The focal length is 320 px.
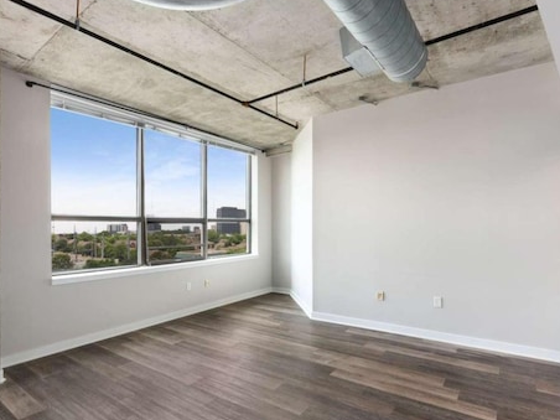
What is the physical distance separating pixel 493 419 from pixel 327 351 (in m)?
1.48

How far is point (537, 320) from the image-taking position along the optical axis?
134 inches

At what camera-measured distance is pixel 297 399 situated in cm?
244

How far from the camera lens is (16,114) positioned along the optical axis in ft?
9.82

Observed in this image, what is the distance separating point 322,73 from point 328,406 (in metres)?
3.06

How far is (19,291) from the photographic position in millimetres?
2902

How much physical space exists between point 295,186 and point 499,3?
3.64 meters

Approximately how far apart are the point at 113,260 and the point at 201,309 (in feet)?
5.12

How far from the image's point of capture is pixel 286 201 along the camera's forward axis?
6.35 m

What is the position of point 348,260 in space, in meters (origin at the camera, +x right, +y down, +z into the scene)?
(0.90, 0.70, 4.44)

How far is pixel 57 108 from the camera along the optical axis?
345cm

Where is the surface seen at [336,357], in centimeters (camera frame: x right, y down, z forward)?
(56, 151, 327)

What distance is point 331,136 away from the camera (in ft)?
15.3

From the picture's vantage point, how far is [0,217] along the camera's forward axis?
278 cm

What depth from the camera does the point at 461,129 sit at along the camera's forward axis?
3.84 metres

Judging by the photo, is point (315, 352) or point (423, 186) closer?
point (315, 352)

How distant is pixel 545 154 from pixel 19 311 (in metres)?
5.44

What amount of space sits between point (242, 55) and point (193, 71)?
565 mm

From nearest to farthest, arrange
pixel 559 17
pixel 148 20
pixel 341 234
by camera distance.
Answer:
pixel 559 17 < pixel 148 20 < pixel 341 234

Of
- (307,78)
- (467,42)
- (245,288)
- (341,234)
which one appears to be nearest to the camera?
(467,42)

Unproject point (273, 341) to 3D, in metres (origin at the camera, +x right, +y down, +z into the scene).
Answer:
(-0.10, 1.54, 3.67)

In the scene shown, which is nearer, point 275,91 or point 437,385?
point 437,385

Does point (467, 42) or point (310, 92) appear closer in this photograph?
point (467, 42)
